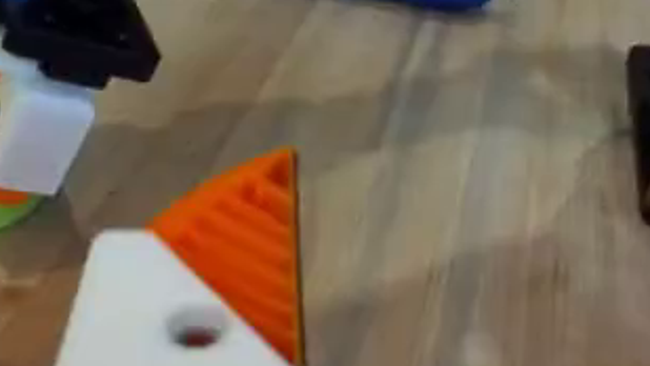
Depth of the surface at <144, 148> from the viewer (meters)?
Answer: around 0.457 m
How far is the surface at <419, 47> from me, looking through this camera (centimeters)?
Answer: around 57.1 cm
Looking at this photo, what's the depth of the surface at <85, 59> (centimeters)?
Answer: around 30.6 cm
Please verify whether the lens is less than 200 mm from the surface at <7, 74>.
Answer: no
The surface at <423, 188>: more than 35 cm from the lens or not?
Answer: yes
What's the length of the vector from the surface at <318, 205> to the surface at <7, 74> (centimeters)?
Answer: around 18.2 cm
